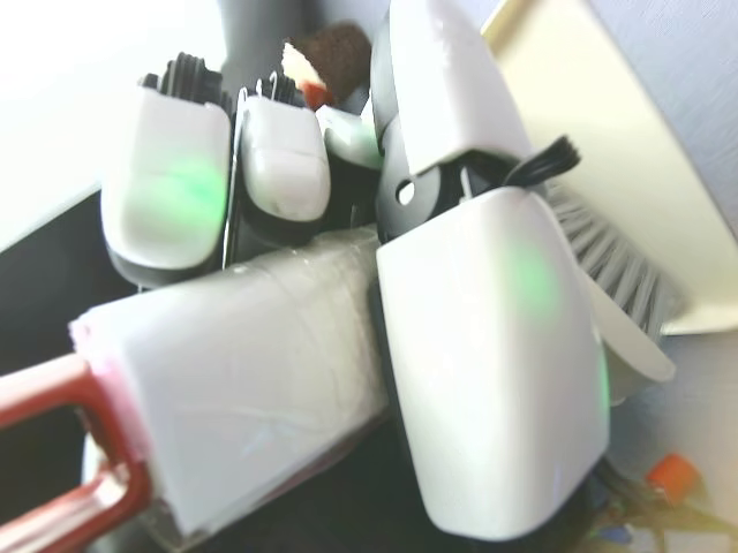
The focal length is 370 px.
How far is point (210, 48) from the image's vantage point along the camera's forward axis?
0.999ft

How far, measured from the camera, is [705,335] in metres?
0.195

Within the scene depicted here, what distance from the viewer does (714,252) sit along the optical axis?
0.159 m

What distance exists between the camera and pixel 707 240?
6.18 inches

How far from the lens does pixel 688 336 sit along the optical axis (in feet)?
0.680

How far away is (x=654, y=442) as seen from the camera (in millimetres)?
311

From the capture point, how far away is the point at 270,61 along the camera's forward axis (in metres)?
0.354

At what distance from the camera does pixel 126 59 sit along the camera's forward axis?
0.264m

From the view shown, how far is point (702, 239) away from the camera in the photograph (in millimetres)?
158
